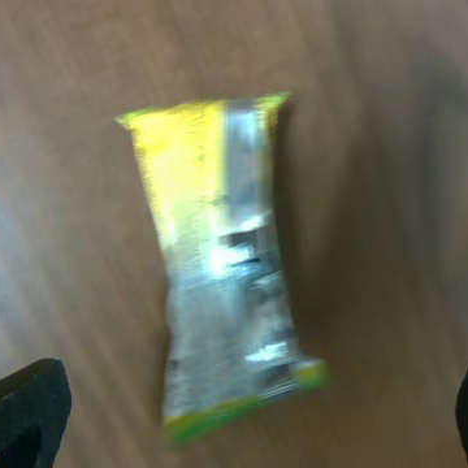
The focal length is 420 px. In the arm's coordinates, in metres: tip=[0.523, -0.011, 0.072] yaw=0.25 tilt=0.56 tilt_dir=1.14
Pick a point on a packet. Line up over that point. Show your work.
Packet: pixel (238, 365)
Spot straight below the gripper: (204, 330)
Gap right in the image: about 0.011 m
Gap up in the image: about -0.013 m
Image right, in the arm's axes = (cos(yaw), sin(yaw)) = (cos(0.25), sin(0.25)) = (0.969, 0.247)
Image up, in the arm's axes = (-sin(yaw), cos(yaw)) = (-0.247, 0.969)
Move = gap right * image right + gap up * image up = 0.011 * (0.969, 0.247) + (-0.013) * (-0.247, 0.969) = (0.014, -0.010) m
Target = tip + move = (0.523, -0.011) + (0.014, -0.010) = (0.537, -0.021) m
Length of the move = sqrt(0.014^2 + (-0.010)^2) = 0.017 m
Lined up already (within 0.02 m)? 0.017 < 0.02, so yes
